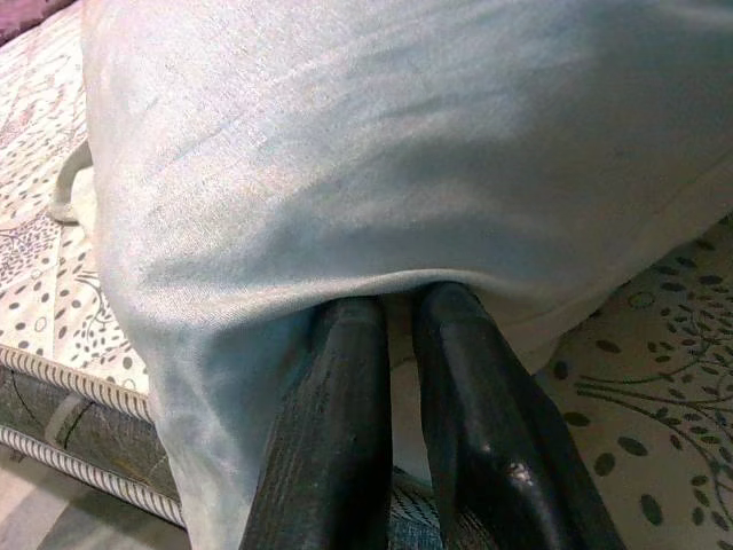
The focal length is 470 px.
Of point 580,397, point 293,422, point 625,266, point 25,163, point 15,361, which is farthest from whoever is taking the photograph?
point 25,163

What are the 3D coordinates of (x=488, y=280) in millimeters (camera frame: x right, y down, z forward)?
(23, 2, 93)

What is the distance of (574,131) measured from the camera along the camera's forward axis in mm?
88

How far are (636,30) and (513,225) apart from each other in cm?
3.9

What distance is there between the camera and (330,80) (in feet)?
0.273

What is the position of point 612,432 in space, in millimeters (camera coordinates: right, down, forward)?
(79, 53, 154)

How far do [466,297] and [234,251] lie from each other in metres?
0.042

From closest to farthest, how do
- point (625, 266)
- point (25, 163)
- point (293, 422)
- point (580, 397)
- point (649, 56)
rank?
point (293, 422) < point (649, 56) < point (625, 266) < point (580, 397) < point (25, 163)

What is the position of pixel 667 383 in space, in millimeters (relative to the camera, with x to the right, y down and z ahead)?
(101, 38, 160)

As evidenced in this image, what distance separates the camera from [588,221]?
0.103m

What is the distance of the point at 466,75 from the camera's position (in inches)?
3.13

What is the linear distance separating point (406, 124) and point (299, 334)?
42 millimetres

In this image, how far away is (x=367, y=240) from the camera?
3.24 inches

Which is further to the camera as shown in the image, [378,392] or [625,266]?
[625,266]

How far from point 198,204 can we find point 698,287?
7.18 inches

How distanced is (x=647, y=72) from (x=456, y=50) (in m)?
0.037

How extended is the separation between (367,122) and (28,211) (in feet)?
1.374

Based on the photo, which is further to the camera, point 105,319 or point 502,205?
point 105,319

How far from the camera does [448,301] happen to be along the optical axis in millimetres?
81

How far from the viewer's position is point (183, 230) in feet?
0.286

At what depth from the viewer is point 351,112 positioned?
0.266ft

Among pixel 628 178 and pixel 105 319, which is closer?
pixel 628 178

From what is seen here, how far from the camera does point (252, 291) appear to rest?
0.082 meters
